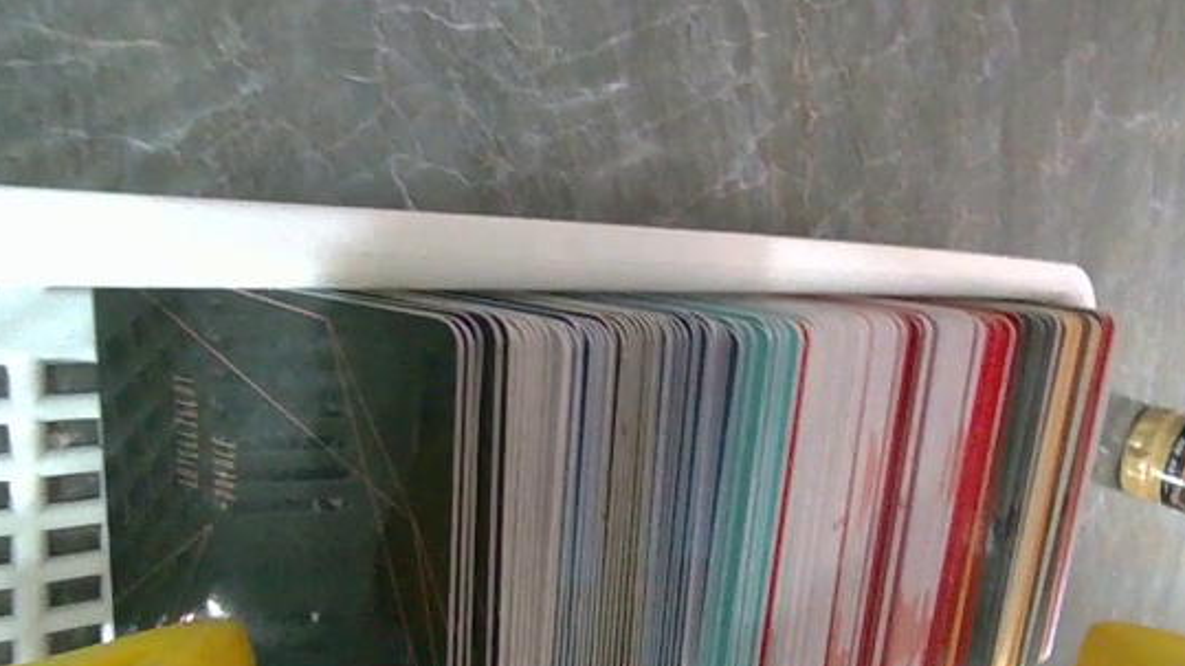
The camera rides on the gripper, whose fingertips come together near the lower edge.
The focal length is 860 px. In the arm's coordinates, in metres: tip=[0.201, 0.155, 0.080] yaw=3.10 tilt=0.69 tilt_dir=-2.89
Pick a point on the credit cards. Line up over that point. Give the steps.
Credit cards: at (722, 568)
Where the gripper would land: (582, 596)
Gap right in the image ≈ 0.023 m
Gap up in the image ≈ -0.004 m
Image right, in the arm's axes = (cos(yaw), sin(yaw)) = (cos(3.10), sin(3.10)) = (-0.999, 0.042)
Image up, in the arm's axes = (-sin(yaw), cos(yaw)) = (-0.042, -0.999)
Move = gap right · image right + gap up · image up = 0.023 · (-0.999, 0.042) + (-0.004) · (-0.042, -0.999) = (-0.023, 0.005) m
New position = tip + move = (0.201, 0.155) + (-0.023, 0.005) = (0.178, 0.160) m
Length of the move = √((-0.023)² + 0.005²) = 0.024 m
Lined up already (within 0.02 m)? 0.024 ≥ 0.02, so no
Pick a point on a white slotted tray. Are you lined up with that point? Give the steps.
White slotted tray: at (502, 238)
Where the gripper would land: (582, 596)
Gap right in the image ≈ -0.004 m
Gap up in the image ≈ 0.044 m
Image right, in the arm's axes = (cos(yaw), sin(yaw)) = (cos(3.10), sin(3.10)) = (-0.999, 0.042)
Image up, in the arm's axes = (-sin(yaw), cos(yaw)) = (-0.042, -0.999)
Move = gap right · image right + gap up · image up = -0.004 · (-0.999, 0.042) + 0.044 · (-0.042, -0.999) = (0.002, -0.044) m
New position = tip + move = (0.201, 0.155) + (0.002, -0.044) = (0.203, 0.111) m
Length of the move = √(0.002² + (-0.044)²) = 0.044 m
Lined up (within 0.02 m)? 0.044 ≥ 0.02, so no
